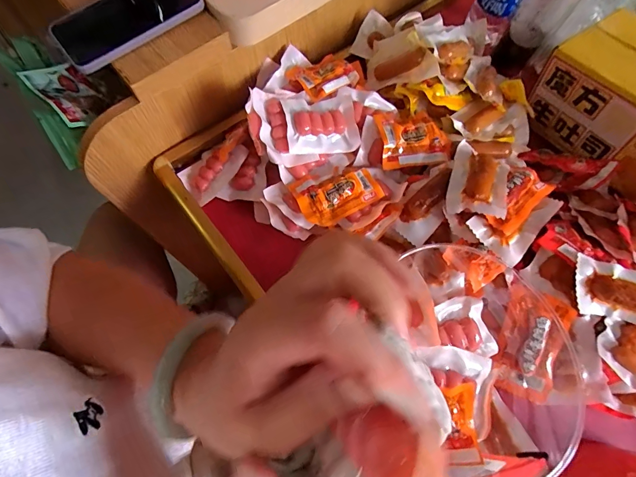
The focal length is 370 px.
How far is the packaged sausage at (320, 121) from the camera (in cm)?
43.1
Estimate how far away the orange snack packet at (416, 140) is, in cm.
43.9
